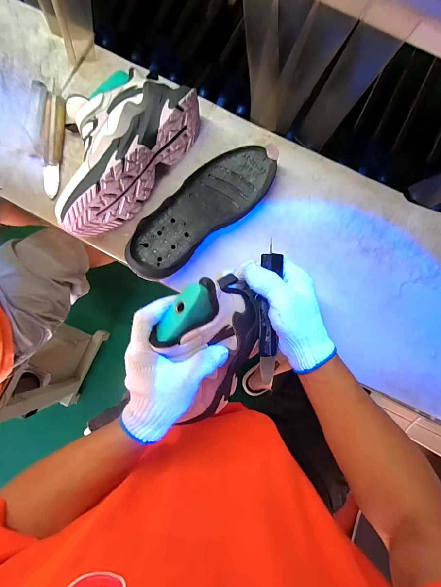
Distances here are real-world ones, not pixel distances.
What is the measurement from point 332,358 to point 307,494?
0.151 m

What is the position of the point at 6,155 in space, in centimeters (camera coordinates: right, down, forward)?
(-33.7, -21.7, 46.0)

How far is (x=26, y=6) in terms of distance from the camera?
1.623ft

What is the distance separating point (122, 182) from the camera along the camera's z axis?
0.382 m

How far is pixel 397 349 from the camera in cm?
44.4

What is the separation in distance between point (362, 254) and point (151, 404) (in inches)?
14.69

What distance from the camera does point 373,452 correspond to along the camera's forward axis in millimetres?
327

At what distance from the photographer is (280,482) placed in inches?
13.25

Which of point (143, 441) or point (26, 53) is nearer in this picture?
point (143, 441)

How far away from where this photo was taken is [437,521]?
307mm

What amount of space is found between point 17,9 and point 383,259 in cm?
72.9

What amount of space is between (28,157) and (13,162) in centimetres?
2.3

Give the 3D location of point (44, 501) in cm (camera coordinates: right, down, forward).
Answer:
(-19.7, 23.4, 32.8)

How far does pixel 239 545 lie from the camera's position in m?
0.255

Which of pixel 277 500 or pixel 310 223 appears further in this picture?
pixel 310 223

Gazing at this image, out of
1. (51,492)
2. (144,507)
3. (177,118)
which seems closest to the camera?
(144,507)

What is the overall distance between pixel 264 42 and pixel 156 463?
21.42 inches

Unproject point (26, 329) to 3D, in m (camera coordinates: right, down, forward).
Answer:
(-0.395, 0.074, 0.597)

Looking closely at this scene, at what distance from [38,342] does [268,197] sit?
57.0cm

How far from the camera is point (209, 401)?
396 mm

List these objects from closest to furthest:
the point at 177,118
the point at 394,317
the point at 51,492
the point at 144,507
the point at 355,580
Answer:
the point at 355,580 → the point at 144,507 → the point at 51,492 → the point at 177,118 → the point at 394,317

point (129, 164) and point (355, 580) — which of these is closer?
point (355, 580)

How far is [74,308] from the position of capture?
1002 mm
